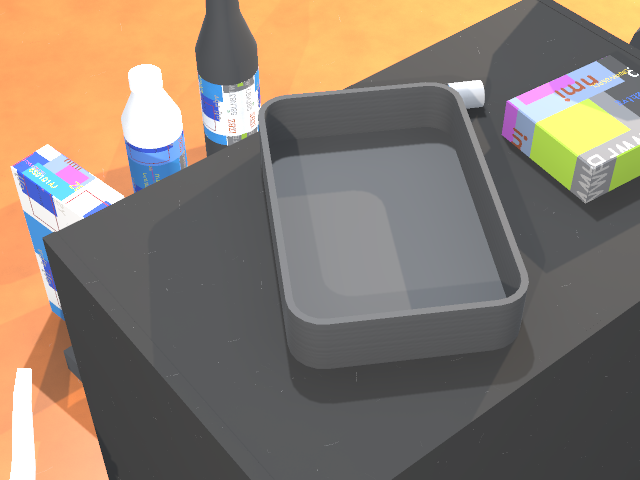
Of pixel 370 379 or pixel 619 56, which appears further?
pixel 619 56

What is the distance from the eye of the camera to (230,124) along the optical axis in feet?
3.468

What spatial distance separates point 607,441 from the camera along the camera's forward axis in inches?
28.33

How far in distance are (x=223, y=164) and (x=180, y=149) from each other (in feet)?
1.082

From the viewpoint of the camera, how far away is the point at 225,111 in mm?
1046

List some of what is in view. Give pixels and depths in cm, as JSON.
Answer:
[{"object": "tray", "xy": [386, 227], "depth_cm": 64.3}]

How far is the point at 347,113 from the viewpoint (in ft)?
2.274

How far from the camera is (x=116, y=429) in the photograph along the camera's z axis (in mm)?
725

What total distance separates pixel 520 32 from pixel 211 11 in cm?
32.0

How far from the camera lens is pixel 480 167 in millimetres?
632

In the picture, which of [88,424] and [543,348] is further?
[88,424]

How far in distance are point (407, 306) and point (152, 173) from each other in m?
0.471

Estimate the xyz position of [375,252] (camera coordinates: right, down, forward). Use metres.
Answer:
(0.033, 0.007, 0.629)

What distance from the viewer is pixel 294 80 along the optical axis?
1.218 meters

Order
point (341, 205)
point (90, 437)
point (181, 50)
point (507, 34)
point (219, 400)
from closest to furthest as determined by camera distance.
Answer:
point (219, 400) → point (341, 205) → point (507, 34) → point (90, 437) → point (181, 50)

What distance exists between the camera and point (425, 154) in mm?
690

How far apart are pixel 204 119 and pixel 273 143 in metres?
0.389

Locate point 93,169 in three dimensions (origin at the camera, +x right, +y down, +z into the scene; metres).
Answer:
(-0.236, -0.074, 1.113)
